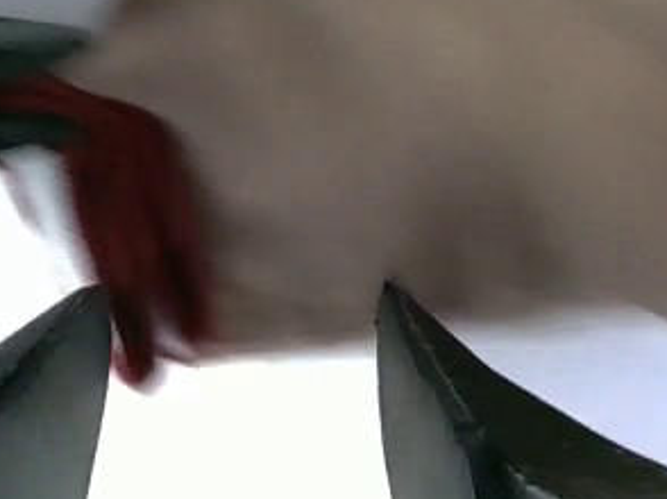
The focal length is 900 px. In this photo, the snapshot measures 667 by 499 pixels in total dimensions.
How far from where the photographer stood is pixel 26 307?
223 millimetres

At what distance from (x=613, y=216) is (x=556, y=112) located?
0.02 m

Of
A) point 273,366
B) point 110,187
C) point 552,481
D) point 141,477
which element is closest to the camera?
point 552,481

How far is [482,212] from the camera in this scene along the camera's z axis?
5.47 inches

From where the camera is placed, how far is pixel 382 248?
0.501 ft

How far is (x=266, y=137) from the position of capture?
0.489 feet

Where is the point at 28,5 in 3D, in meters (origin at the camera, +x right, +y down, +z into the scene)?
(-0.057, -0.045, 0.160)

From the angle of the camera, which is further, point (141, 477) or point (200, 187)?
point (141, 477)

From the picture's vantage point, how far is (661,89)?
11.6cm

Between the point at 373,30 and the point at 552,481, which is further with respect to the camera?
the point at 373,30

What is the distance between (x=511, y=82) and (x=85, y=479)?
84 millimetres

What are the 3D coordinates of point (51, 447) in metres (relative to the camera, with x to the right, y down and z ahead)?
(-0.036, 0.025, 0.111)

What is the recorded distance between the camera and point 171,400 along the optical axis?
0.704 feet

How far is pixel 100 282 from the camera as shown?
0.553ft

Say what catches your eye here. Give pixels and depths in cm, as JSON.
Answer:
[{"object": "sock", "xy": [550, 1], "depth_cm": 11.5}, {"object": "maroon cuff", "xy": [130, 216], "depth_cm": 16.0}]

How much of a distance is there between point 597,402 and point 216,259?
7.1cm

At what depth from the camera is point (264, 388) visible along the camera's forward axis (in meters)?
0.19

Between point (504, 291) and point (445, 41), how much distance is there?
1.69 inches
